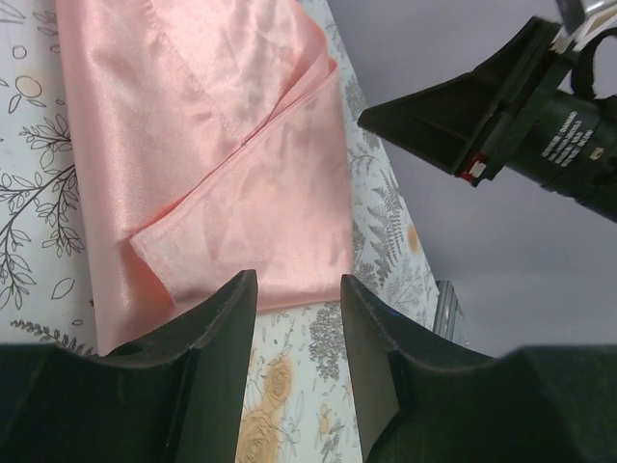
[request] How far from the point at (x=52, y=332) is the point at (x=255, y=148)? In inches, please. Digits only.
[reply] 6
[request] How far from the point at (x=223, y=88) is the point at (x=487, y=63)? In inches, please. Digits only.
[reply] 7
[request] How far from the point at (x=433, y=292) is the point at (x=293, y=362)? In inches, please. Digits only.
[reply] 14
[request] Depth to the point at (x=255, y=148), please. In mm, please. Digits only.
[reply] 258
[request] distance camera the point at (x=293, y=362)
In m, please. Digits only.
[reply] 0.26
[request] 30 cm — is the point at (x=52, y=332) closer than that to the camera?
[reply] yes
